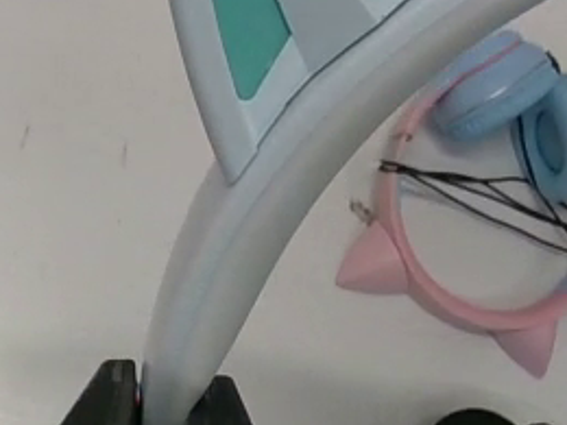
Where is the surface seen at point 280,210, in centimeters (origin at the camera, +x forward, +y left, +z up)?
(11.5, 0.1, 0.0)

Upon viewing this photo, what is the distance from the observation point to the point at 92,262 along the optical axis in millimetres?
530

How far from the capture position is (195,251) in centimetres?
11.9

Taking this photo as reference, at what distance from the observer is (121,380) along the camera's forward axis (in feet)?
0.428

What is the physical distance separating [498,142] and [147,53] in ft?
0.880

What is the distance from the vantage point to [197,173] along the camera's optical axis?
0.571 meters

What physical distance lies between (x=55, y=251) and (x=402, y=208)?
246 mm

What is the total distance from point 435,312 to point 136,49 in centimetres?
27.2

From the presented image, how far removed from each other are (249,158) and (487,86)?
0.499 meters

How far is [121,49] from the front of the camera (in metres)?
0.575

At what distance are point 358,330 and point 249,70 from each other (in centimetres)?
48.3

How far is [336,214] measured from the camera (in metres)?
0.600

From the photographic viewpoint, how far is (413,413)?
580 mm

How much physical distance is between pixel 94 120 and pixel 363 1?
0.465 m

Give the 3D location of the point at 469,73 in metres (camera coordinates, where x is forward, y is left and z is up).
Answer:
(0.593, -0.122, 0.091)

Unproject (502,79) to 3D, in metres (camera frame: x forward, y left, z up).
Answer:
(0.588, -0.143, 0.086)

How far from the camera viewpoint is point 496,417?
550 millimetres

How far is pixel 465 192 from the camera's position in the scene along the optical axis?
63.9 centimetres
